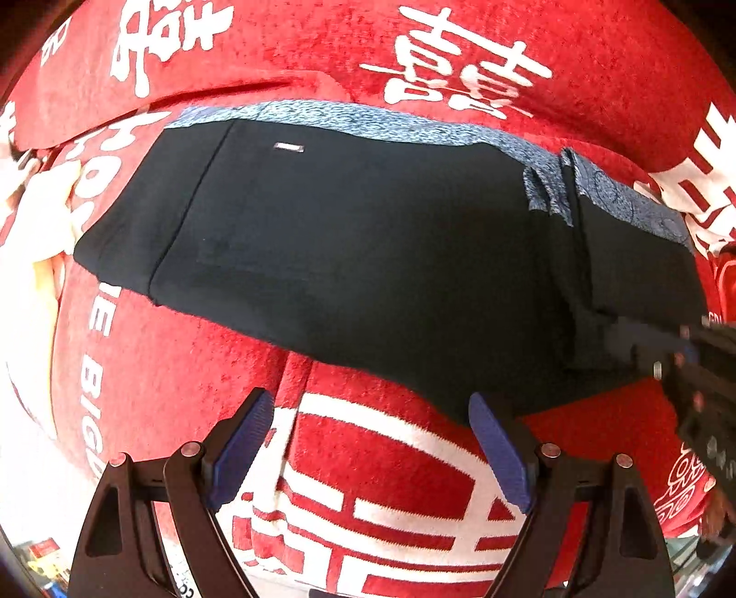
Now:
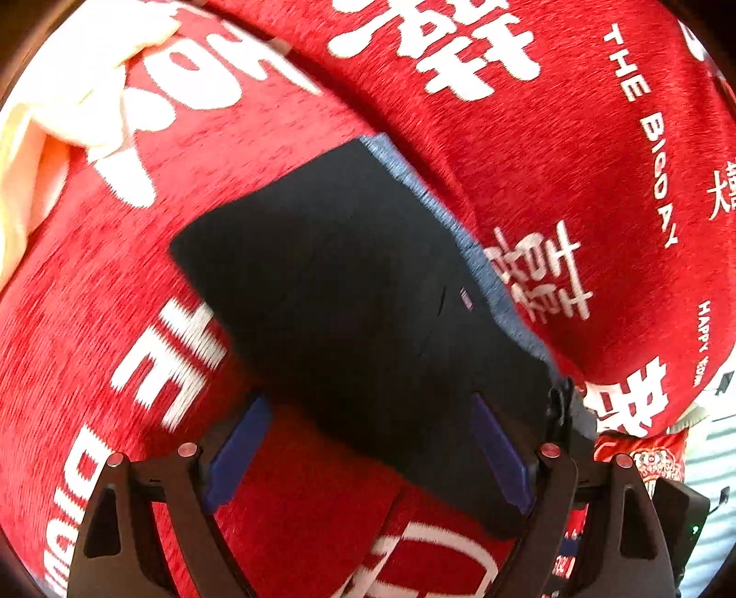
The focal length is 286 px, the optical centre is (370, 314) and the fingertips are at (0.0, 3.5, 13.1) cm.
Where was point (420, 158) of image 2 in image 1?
[253, 85]
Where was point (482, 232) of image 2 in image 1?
[362, 79]
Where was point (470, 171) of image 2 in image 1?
[288, 55]
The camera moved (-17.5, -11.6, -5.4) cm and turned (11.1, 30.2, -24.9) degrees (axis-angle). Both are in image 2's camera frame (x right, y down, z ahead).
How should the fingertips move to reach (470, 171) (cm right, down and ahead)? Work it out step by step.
In image 1: (288, 55)
Lens distortion: noticeable, but triangulation still works here
Corrected for the turn = (288, 55) rotated by (-11.1, -30.2, 24.9) degrees = (245, 61)
Shift in x = 245 − 470 = -225 px
Pixels from centre = 245 − 370 = -125 px
Depth = (focal length × move right − pixels from centre × move ahead) ÷ shift = (286 × (-17.5) − (-125) × (-5.4)) ÷ (-225) = (-5005 − 675) ÷ (-225) = -5680 ÷ (-225) = 25.2 cm
Right of the camera ≈ 10.2 cm
Down from the camera ≈ -14.5 cm
From the fingertips = (right, down, depth) − fingertips = (10.2, -14.5, 25.2) − (0.0, 3.5, 13.1) = (10.2, -18.0, 12.1) cm
Between the fingers? no
